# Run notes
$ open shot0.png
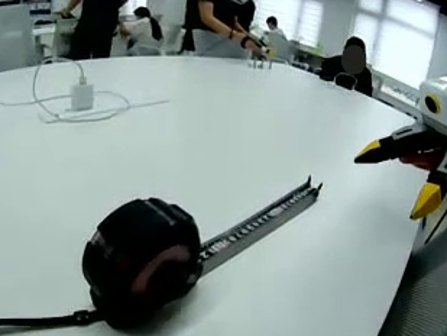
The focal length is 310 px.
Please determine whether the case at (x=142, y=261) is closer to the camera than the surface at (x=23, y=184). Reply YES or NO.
YES
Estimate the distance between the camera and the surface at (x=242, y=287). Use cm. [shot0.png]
The surface at (x=242, y=287) appears at a camera distance of 25.9 centimetres.
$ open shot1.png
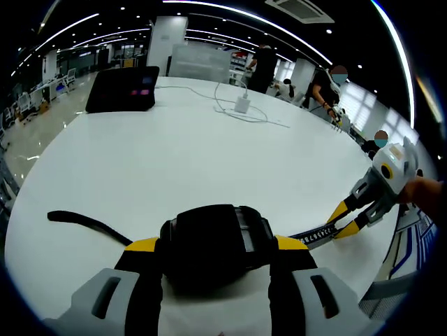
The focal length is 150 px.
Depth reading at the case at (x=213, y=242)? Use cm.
The distance from the camera to the case at (x=213, y=242) comes out to 7.3 centimetres.
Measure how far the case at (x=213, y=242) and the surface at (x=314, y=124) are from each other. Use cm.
The estimated distance from the surface at (x=314, y=124) to the case at (x=213, y=242) is 101.5 centimetres.
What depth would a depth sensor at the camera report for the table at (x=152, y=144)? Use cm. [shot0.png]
The table at (x=152, y=144) appears at a camera distance of 48.1 centimetres.
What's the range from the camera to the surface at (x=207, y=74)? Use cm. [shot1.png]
The z-distance from the camera to the surface at (x=207, y=74) is 90.3 centimetres.
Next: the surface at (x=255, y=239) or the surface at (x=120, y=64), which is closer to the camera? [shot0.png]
Of the surface at (x=255, y=239) and the surface at (x=120, y=64), nearest the camera position is the surface at (x=255, y=239).
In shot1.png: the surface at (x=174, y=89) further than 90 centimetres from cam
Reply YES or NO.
NO
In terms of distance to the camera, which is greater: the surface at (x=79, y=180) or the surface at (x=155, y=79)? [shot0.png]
Checking the surface at (x=79, y=180) against the surface at (x=155, y=79), the farther from the camera turns out to be the surface at (x=155, y=79).
